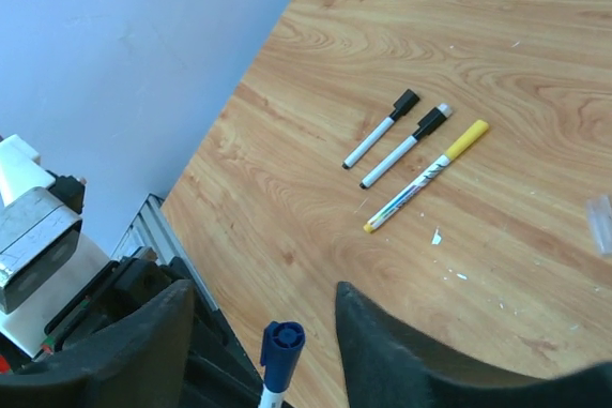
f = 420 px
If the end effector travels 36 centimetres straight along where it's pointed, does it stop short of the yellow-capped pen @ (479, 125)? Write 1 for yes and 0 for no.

0

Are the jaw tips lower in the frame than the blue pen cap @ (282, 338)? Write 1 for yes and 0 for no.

0.

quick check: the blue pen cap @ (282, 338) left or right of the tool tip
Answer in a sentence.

To reach the blue pen cap @ (282, 338), the hand has to go right.

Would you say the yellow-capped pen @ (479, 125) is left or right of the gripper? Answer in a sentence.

To grasp the yellow-capped pen @ (479, 125), the jaws have to slide right.

